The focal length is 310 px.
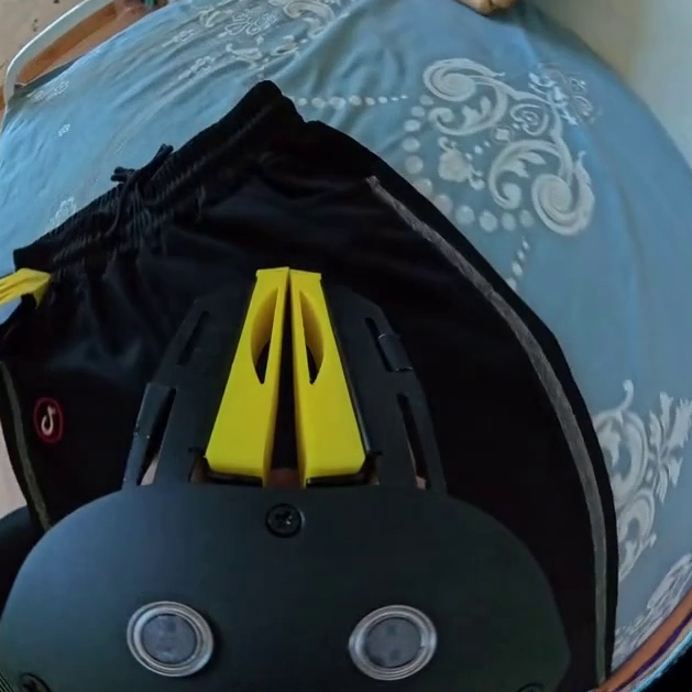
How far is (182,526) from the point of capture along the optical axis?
4.6 centimetres

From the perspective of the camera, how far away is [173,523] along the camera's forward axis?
46mm

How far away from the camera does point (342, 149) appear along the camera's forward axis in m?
0.23

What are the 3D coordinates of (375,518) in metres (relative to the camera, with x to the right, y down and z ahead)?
(0.006, 0.032, 0.054)

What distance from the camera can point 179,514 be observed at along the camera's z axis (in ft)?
0.15

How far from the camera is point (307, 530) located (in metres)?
0.05

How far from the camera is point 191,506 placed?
49 millimetres

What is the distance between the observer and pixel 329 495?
0.06 m

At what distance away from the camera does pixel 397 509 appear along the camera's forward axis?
0.184ft

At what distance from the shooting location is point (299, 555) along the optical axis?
0.156ft
